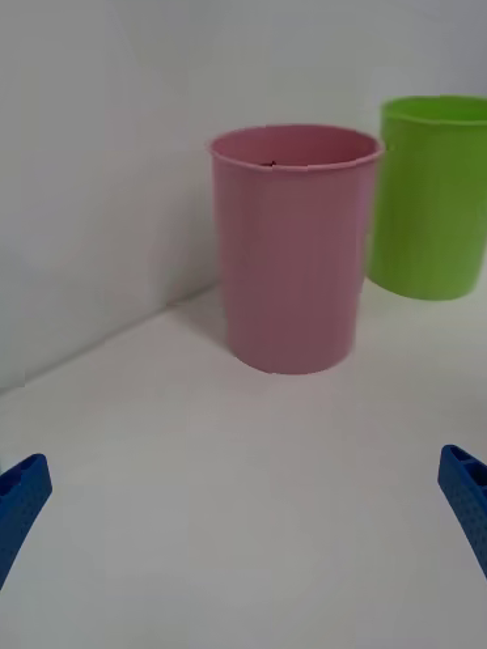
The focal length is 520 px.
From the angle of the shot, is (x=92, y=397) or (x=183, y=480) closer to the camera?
(x=183, y=480)

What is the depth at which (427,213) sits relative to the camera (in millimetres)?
611

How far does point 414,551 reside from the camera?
36.3 centimetres

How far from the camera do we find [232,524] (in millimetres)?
396

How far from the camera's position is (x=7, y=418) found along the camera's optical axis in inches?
19.97

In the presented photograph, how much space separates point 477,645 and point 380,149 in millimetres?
384

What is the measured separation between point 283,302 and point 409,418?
16.1 cm

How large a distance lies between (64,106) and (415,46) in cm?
61.4

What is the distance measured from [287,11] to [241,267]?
345 mm

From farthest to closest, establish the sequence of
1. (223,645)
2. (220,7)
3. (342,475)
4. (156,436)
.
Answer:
(220,7) → (156,436) → (342,475) → (223,645)

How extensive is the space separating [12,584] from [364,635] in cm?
24.5

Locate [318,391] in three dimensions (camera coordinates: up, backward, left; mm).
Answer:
(-69, -528, -77)

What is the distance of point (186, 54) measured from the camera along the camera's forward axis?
1.772 feet

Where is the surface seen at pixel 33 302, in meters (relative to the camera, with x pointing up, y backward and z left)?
(0.022, -0.531, 0.216)

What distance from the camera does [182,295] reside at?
0.677 metres

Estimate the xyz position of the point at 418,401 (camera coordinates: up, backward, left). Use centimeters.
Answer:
(-7.5, -50.2, -17.1)

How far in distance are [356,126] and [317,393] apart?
47.3 cm

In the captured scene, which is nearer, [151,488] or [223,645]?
[223,645]

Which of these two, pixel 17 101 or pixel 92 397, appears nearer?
pixel 17 101

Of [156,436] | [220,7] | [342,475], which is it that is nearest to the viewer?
[342,475]

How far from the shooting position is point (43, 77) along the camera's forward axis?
17.81 inches

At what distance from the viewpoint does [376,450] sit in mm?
451

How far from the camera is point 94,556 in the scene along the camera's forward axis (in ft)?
1.244
